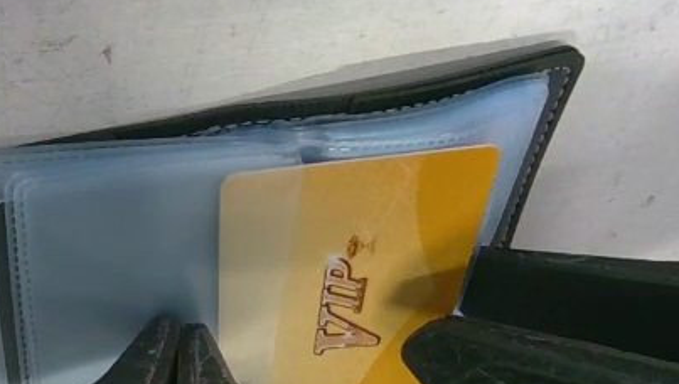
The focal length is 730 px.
the surface at [678, 251] / the gold card located at [352, 277] distance ... 0.138 m
distance camera to the surface at [634, 245] ... 0.234 m
the gold card located at [352, 277] depth (from camera) ... 0.156 m
camera range to the surface at [19, 69] ... 0.106 m
further back: the surface at [678, 251] or the surface at [553, 169] ... the surface at [678, 251]
closer to viewer the surface at [605, 181] vs the surface at [356, 187] ... the surface at [356, 187]
the surface at [14, 68] depth value ... 0.106 m
